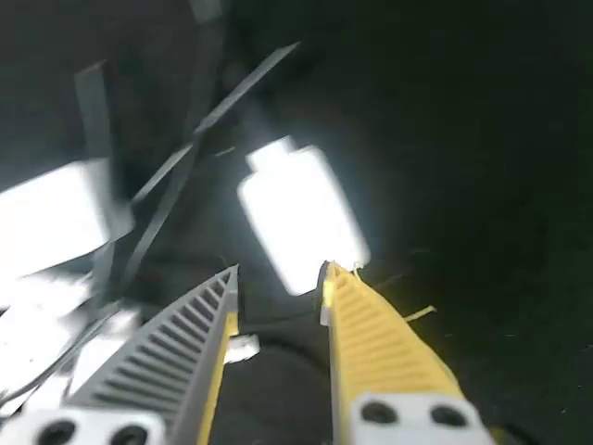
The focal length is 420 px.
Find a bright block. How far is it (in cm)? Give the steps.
Location: (301, 218)
Opposite edges: (256, 234), (343, 191)
Size in pixels = √((343 − 256)² + (234 − 191)²) = 97 px
True size ≈ 3.9 cm
Distance from the camera = focal length × true size / size in pixels = 420 × 3.9 / 97 = 16.9 cm
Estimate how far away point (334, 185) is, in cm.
16.3
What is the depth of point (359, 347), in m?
0.10
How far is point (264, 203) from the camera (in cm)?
16.6
